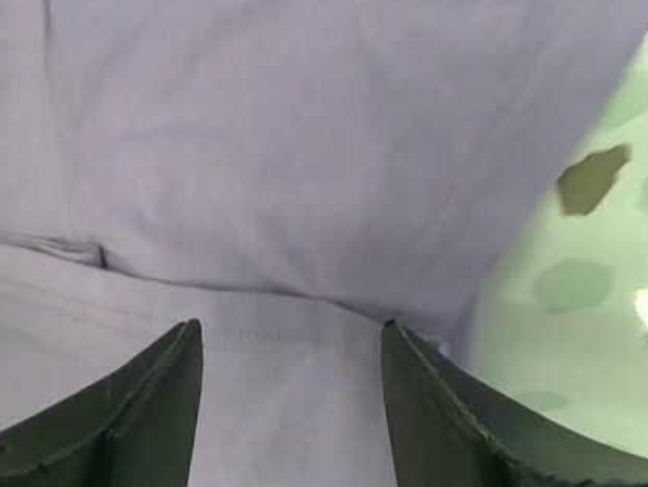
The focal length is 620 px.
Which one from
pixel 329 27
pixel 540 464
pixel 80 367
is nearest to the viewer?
pixel 540 464

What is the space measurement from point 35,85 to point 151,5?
5.5 centimetres

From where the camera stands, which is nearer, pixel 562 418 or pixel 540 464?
pixel 540 464

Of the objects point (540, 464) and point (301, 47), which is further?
point (301, 47)

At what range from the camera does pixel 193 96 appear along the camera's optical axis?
189 mm

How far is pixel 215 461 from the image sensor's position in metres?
0.209

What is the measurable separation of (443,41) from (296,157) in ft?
0.169

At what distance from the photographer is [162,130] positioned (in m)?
0.195

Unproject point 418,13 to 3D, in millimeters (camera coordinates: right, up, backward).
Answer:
(24, 59, -161)

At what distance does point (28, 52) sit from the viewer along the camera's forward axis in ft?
0.677

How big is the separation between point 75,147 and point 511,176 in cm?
14.2

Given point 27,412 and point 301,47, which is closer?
point 301,47

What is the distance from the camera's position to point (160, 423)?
0.334ft

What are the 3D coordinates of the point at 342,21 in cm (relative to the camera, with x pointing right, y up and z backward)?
(0.5, 6.0, -16.9)

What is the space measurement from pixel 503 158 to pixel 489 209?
0.044 feet

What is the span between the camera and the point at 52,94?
0.678ft

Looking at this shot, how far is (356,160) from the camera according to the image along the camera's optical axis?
0.576 feet

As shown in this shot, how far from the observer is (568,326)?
0.545ft

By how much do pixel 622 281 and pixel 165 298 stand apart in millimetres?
140

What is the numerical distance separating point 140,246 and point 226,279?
0.111 ft

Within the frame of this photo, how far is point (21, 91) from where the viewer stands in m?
0.211

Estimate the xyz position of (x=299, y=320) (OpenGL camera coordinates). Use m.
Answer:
(-0.008, -0.024, -0.193)

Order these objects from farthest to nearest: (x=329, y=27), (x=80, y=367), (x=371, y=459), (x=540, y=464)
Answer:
(x=80, y=367) > (x=371, y=459) > (x=329, y=27) > (x=540, y=464)
